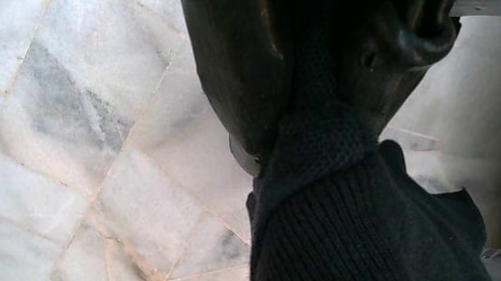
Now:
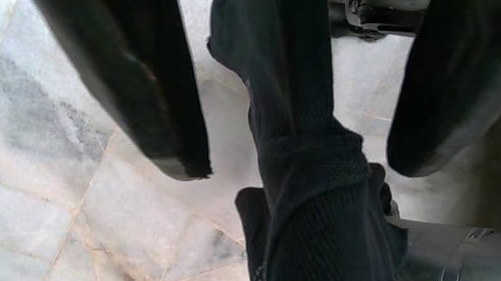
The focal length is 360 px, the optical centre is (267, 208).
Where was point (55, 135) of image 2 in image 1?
[79, 123]
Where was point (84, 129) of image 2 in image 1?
[106, 118]
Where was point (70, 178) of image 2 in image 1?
[89, 166]
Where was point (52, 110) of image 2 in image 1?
[78, 98]
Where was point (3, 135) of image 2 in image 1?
[30, 119]
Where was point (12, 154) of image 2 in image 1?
[37, 138]
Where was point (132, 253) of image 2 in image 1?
[143, 245]
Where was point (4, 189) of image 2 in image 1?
[27, 171]
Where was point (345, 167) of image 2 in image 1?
on the gripper
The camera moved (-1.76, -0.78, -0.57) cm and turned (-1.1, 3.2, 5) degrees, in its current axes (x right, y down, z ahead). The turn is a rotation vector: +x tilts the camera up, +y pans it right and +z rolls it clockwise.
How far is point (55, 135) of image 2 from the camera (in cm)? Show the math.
Same point in image 1: (79, 123)
Lens distortion: small
Without the rotation = (79, 123) rotated by (1.1, -3.2, -5) degrees = (44, 131)
Shift in x = 44 - 55 = -11 px
Pixels from centre = 44 - 267 = -223 px
Depth = (focal length * move right - pixels from centre * move ahead) / shift = (360 * (-1.76) - (-223) * (-0.57)) / (-11) = (-633.6 - 127.11) / (-11) = -760.71 / (-11) = 69.2 cm
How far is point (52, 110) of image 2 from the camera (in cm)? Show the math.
Same point in image 1: (78, 98)
Lens distortion: small
Without the rotation = (78, 98) rotated by (1.1, -3.2, -5) degrees = (41, 105)
Shift in x = 41 - 52 = -11 px
Pixels from centre = 41 - 267 = -226 px
Depth = (focal length * move right - pixels from centre * move ahead) / shift = (360 * (-1.76) - (-226) * (-0.57)) / (-11) = (-633.6 - 128.82) / (-11) = -762.42 / (-11) = 69.3 cm
